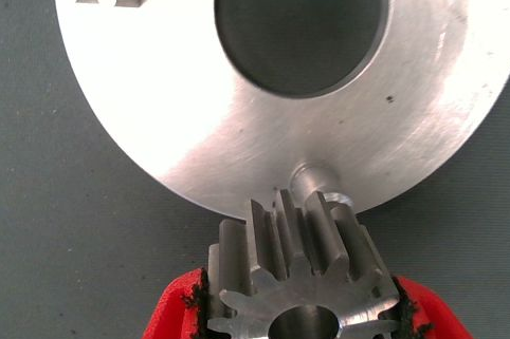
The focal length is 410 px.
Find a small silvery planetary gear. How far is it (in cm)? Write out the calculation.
Pixel: (303, 289)
Edge pixels: (211, 289), (396, 289)
Size in pixels = 396 − 211 = 185 px
Real size ≈ 3.8 cm
Depth = focal length × real size ÷ size in pixels = 410 × 3.8 ÷ 185 = 8.4 cm
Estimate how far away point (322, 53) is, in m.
0.127
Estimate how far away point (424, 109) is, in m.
0.129
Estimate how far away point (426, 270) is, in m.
0.162
